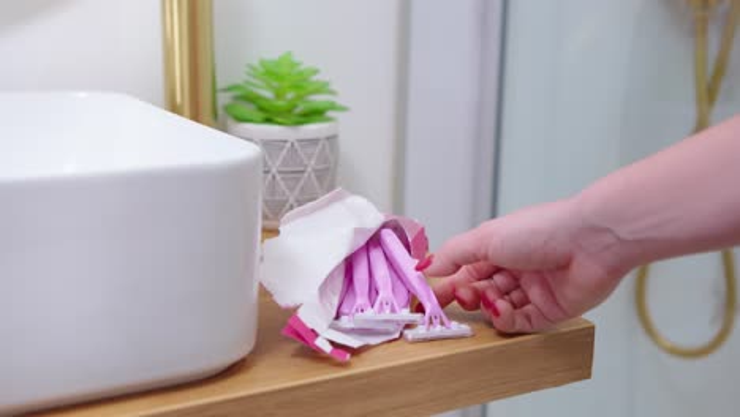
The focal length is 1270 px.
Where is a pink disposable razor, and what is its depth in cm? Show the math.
Position in the image: (411, 278)
Edges: (383, 229), (446, 326)
Span in the image = sqrt((446 - 383)^2 + (326 - 229)^2) = 116 px
Real span ≈ 8.6 cm
Depth = focal length * real span / span in the image = 1270 * 8.6 / 116 = 94.2 cm
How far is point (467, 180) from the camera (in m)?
1.409
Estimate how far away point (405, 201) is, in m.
1.404
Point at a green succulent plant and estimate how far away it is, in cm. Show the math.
Position in the image: (282, 93)
Edges: (223, 90), (345, 108)
Span in the image = sqrt((345 - 223)^2 + (108 - 90)^2) = 123 px
Real span ≈ 11.5 cm
Depth = focal length * real span / span in the image = 1270 * 11.5 / 123 = 118.7 cm
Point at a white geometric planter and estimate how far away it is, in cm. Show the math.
Position in the image: (293, 163)
Edges: (288, 127), (296, 206)
Span in the image = sqrt((296 - 288)^2 + (206 - 127)^2) = 79 px
Real span ≈ 7.3 cm
Depth = focal length * real span / span in the image = 1270 * 7.3 / 79 = 117.4 cm
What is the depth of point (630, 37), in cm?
139.8
